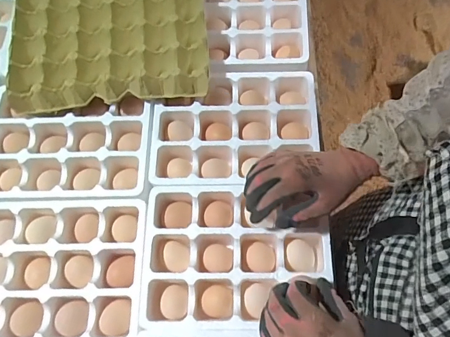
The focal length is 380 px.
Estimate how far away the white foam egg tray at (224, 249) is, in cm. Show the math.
Edge pixels: (145, 256), (330, 256)
Physical size ~ 25.1 cm
Size in pixels = 330 - 145 = 185 px
Depth = focal length * physical size / size in pixels = 380 * 25.1 / 185 = 51.6 cm
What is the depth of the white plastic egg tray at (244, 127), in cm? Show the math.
Edge pixels: (151, 135), (318, 131)
Physical size ~ 25.4 cm
Size in pixels = sqrt((318 - 151)**2 + (135 - 131)**2) = 167 px
Depth = focal length * physical size / size in pixels = 380 * 25.4 / 167 = 57.8 cm
